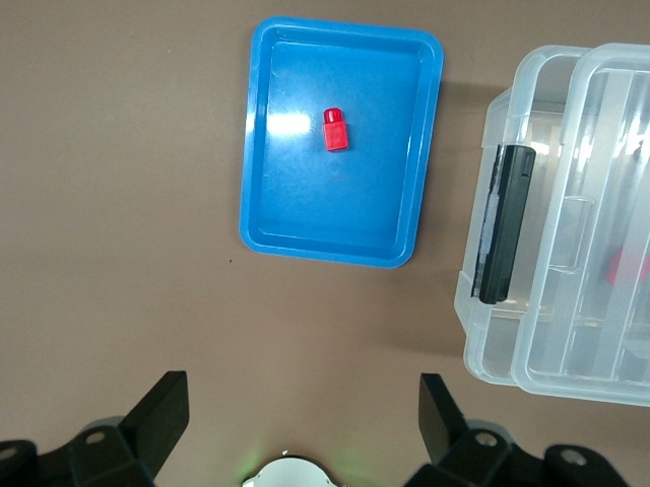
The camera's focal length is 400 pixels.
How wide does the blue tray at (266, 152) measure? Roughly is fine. About 27 centimetres
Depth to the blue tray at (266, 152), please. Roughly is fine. About 60 centimetres
